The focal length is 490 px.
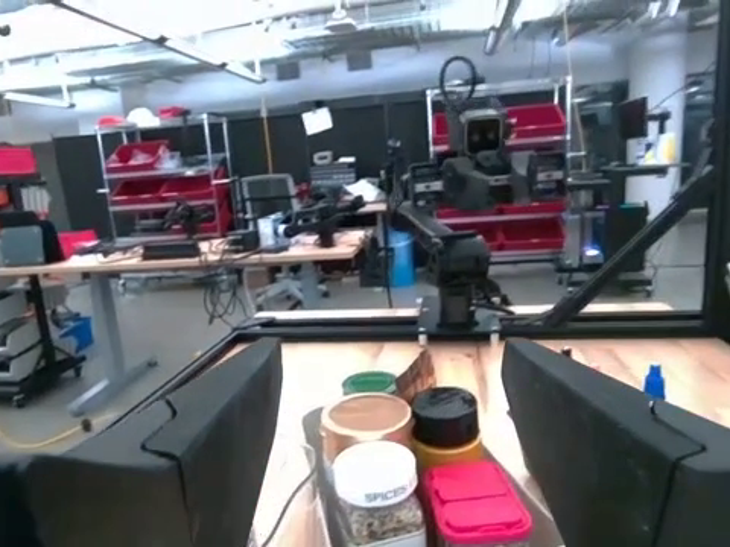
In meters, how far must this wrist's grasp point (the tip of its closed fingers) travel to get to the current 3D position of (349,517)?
0.183

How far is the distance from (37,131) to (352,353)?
16.945 ft

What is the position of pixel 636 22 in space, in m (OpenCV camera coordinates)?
(2.296, -2.131, 4.214)

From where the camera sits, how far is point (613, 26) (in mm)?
4272

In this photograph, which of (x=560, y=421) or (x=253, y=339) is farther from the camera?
(x=253, y=339)

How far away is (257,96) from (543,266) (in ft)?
9.900

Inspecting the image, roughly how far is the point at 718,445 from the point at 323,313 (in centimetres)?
89.9

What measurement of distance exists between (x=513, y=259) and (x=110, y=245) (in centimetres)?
295.9

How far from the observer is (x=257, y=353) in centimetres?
9.6

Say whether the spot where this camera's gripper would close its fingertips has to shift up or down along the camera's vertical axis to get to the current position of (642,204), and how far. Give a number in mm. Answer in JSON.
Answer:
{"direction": "up", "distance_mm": 503}

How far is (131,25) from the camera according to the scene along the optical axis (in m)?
3.732

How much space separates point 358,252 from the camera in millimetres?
2159

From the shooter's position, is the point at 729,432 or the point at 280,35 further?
the point at 280,35

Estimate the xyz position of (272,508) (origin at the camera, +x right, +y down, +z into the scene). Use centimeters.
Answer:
(-7.7, 19.6, 40.5)

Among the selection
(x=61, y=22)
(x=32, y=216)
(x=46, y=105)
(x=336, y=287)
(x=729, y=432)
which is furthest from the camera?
(x=46, y=105)

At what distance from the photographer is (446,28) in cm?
442.8

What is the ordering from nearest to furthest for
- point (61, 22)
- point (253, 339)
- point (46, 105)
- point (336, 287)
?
point (253, 339), point (336, 287), point (61, 22), point (46, 105)

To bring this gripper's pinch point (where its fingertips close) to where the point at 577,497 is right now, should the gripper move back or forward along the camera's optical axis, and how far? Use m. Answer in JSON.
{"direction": "back", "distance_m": 0.030}

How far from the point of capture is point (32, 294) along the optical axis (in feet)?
8.911

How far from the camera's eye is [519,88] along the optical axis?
13.753 ft

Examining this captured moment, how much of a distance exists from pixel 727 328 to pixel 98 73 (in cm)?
524.8

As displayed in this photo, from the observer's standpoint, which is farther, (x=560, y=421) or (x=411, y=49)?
(x=411, y=49)

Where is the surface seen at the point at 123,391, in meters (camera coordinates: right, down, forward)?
(-1.388, 0.679, 2.775)

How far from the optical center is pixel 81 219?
4.479 meters

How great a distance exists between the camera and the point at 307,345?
0.791 meters

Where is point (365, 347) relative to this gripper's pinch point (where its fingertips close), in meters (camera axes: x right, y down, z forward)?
(-0.006, 0.095, 0.656)

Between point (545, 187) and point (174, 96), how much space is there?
4.791 meters
